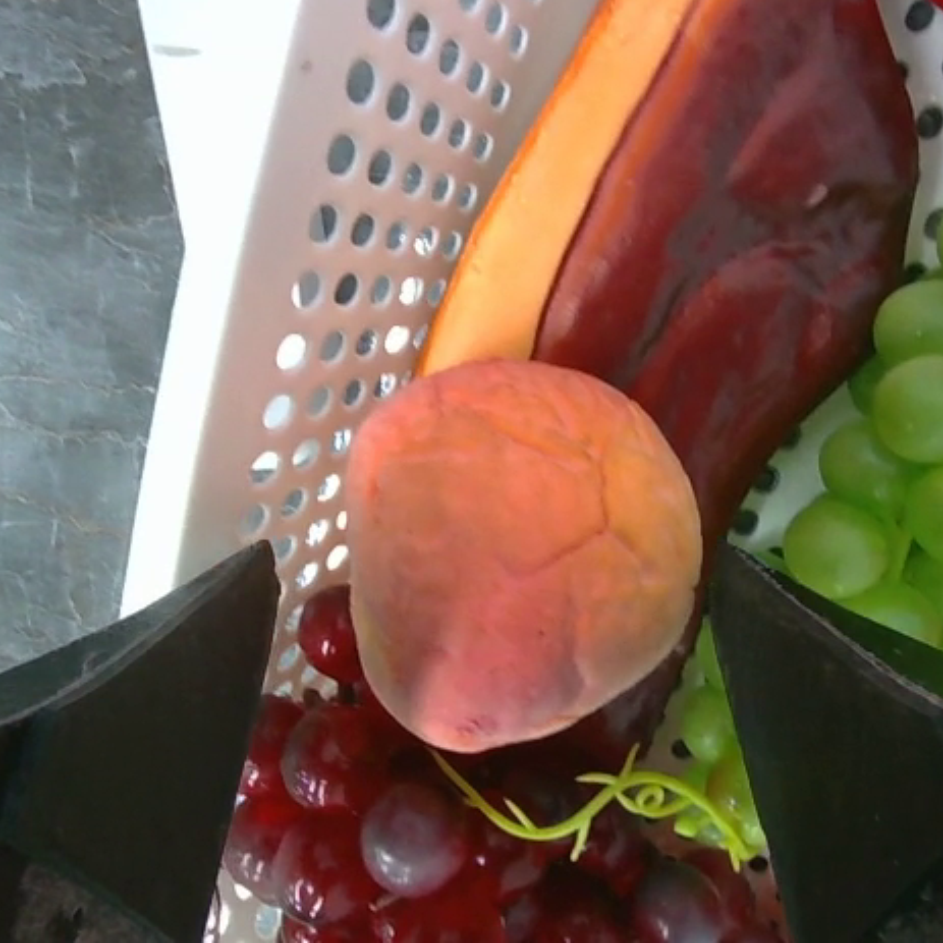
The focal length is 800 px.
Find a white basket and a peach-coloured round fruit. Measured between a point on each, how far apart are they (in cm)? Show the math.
White basket: at (420, 68), depth ≈ 13.6 cm
Peach-coloured round fruit: at (526, 516), depth ≈ 11.4 cm
Difference in the image plane ≈ 7.7 cm
Depth difference = 13.6 - 11.4 = 2.2 cm
Straight-line distance = √(difference in the image plane² + depth difference²) = √(7.7² + 2.2²) = 8.0 cm
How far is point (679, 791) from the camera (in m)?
0.147
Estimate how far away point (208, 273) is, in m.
0.121
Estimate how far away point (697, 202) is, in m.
0.153
